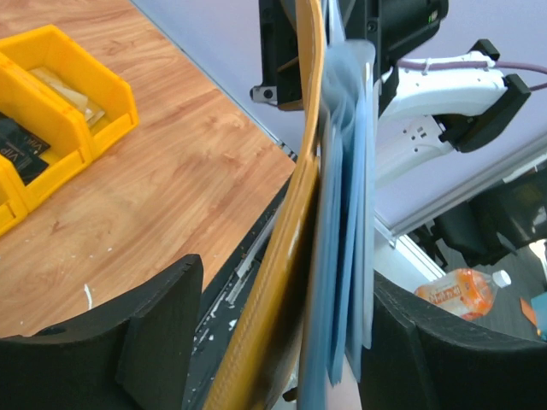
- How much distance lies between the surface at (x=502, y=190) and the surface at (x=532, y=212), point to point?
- 11.5 inches.
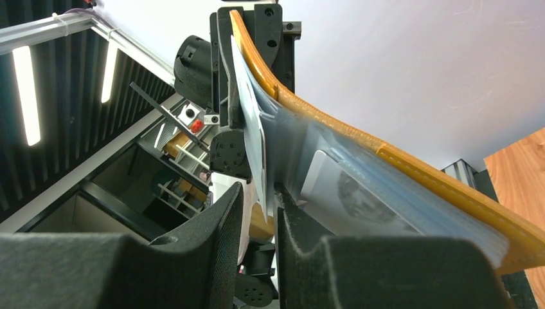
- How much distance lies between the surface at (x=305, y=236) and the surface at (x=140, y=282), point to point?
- 1.9 inches.
